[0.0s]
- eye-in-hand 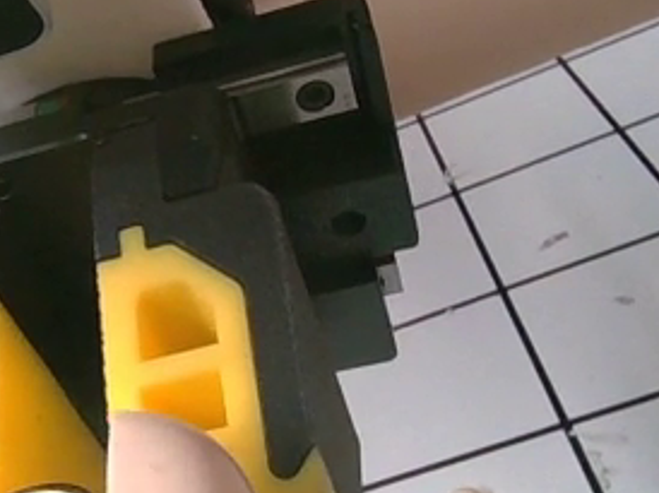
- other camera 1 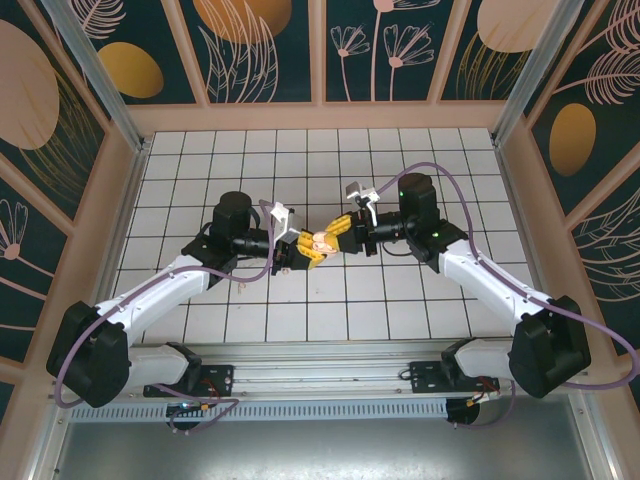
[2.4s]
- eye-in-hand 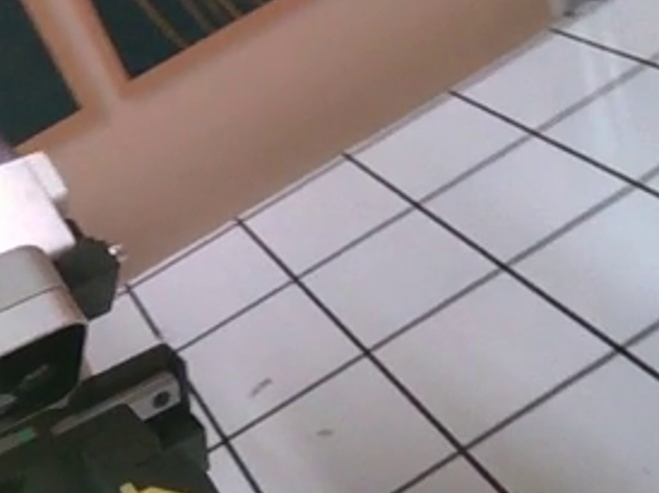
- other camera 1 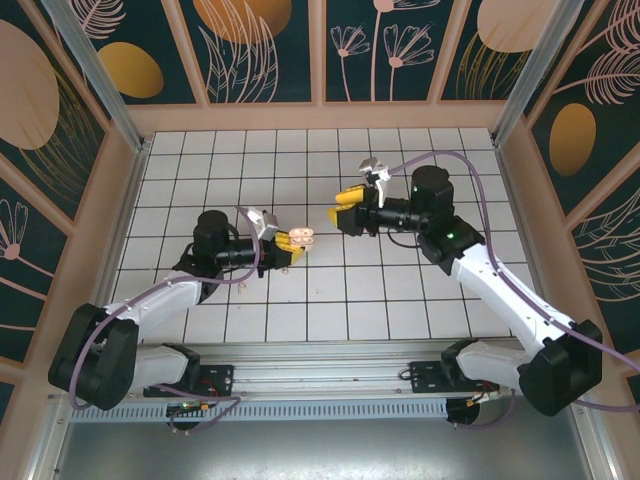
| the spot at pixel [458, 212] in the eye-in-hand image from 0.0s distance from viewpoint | 58.5cm |
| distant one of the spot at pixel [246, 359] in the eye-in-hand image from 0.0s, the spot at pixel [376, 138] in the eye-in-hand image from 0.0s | The spot at pixel [376, 138] in the eye-in-hand image from 0.0s |
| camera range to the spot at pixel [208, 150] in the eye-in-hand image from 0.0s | 13.4cm |
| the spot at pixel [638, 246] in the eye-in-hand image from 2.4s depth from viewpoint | 58.1cm |
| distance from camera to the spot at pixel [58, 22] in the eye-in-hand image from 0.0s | 14.3cm |
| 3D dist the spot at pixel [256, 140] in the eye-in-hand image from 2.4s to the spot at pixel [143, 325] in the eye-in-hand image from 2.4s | 21.2cm |
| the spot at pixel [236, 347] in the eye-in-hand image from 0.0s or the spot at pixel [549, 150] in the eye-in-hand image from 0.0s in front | The spot at pixel [236, 347] in the eye-in-hand image from 0.0s |
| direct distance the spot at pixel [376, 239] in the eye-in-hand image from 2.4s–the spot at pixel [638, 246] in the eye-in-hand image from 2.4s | 16.9cm |
